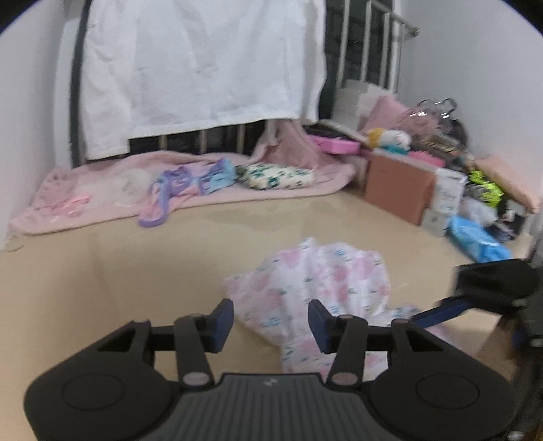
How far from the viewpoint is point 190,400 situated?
52mm

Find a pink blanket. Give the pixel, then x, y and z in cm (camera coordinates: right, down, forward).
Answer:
(102,190), at (-37.2, -12.1, 45.6)

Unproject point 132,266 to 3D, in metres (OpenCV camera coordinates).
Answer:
(-0.182, 0.028, 0.296)

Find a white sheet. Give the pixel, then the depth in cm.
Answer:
(204, 68), 57.9 cm

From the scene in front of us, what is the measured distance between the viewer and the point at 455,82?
0.743m

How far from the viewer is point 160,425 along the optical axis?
0.042 metres

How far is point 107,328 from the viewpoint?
0.202m

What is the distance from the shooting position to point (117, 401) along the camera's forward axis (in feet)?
0.150

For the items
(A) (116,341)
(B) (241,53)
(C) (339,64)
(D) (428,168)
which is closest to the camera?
(A) (116,341)

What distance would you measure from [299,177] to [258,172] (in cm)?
10.7

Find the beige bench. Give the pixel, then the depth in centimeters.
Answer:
(102, 271), 27.7 centimeters

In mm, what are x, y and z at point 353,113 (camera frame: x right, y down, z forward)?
(286, -460, 763)

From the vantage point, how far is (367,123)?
72.7cm

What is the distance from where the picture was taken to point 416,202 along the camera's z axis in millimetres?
506

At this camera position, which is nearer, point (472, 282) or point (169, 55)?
point (472, 282)

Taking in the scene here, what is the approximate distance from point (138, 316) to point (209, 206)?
31.6 centimetres

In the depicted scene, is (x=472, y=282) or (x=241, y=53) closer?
(x=472, y=282)

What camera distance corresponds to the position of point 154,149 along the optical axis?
0.686 metres

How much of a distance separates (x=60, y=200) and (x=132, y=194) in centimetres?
20.1

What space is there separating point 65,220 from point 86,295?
0.826ft
